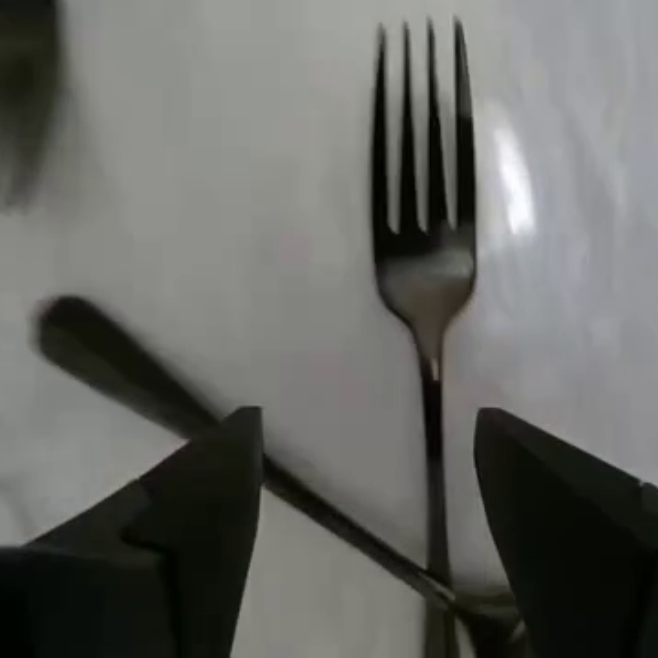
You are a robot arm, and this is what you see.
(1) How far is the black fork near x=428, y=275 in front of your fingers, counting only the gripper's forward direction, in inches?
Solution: Roughly 2.0 in ahead of the tips.
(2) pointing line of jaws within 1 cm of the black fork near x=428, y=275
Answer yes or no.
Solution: No
